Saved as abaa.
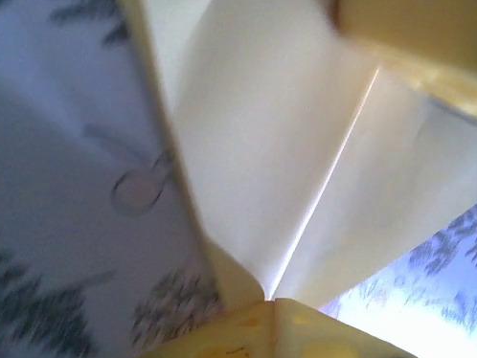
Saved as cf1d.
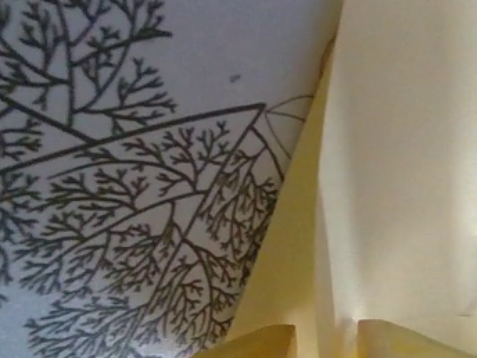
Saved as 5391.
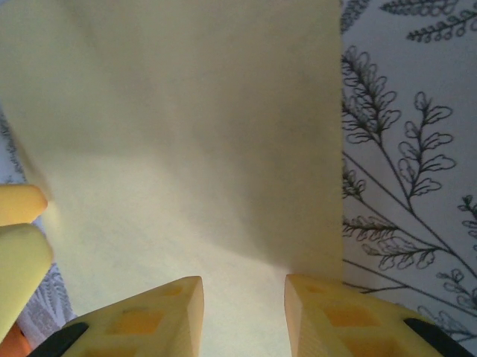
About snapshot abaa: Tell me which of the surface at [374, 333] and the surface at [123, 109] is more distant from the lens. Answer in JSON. {"result": "surface at [374, 333]"}
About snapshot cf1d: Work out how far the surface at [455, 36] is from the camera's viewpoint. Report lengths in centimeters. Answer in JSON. {"result_cm": 9.3}
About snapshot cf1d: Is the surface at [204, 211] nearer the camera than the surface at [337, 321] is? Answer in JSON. {"result": true}
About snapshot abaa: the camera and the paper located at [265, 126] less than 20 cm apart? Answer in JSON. {"result": true}
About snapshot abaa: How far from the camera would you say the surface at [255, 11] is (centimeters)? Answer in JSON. {"result_cm": 7.1}
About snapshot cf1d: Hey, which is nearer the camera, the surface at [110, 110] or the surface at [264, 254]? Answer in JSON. {"result": "surface at [110, 110]"}
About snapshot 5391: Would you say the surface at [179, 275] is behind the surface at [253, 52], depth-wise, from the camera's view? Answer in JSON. {"result": true}
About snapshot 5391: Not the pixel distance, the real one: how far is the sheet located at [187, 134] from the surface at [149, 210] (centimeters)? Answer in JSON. {"result_cm": 4.4}
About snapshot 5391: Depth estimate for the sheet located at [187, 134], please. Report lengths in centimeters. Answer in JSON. {"result_cm": 9.7}
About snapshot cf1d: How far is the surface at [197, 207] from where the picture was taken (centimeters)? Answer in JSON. {"result_cm": 7.9}
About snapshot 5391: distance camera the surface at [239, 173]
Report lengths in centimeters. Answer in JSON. {"result_cm": 9.1}
